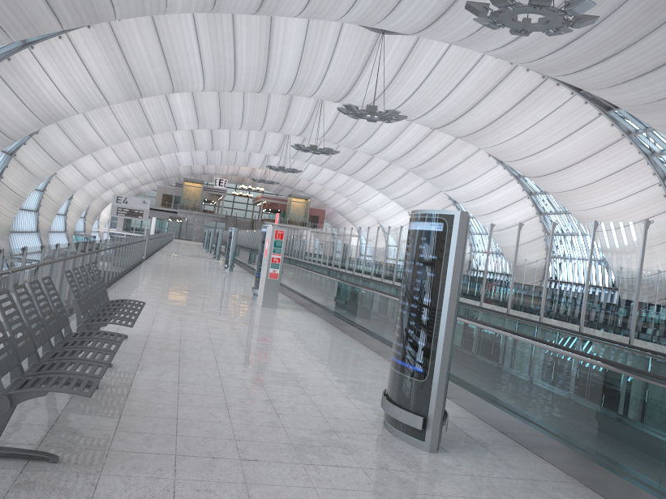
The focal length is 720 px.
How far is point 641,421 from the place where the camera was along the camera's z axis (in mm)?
4852

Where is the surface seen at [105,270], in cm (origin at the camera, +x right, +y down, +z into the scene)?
(-494, 46, 1566)

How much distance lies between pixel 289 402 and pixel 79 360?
2234 millimetres

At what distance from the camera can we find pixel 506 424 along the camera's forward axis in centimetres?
651

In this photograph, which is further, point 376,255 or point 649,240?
point 376,255

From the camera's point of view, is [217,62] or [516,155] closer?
[217,62]

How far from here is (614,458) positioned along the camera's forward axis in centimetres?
509

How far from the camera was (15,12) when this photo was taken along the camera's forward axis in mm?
26212

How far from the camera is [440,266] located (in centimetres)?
563

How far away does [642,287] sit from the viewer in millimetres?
7437

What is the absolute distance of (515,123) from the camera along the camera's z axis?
4710 cm

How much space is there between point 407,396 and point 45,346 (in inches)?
110

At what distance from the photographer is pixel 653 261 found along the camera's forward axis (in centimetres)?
732

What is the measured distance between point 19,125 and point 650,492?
148 feet

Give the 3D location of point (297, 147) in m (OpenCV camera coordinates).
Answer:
(-2.86, -8.19, 57.73)

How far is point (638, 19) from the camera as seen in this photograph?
92.1 ft

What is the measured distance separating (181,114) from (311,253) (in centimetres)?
3855

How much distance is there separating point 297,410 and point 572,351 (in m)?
2.40

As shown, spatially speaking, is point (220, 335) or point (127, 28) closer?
point (220, 335)

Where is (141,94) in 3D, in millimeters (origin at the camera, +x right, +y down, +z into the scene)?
(-12329, -10012, 46322)

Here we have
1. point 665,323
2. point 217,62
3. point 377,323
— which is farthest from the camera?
point 217,62

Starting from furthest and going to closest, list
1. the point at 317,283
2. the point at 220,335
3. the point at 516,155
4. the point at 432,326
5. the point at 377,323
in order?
1. the point at 516,155
2. the point at 317,283
3. the point at 377,323
4. the point at 220,335
5. the point at 432,326

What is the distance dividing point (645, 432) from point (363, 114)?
119 ft
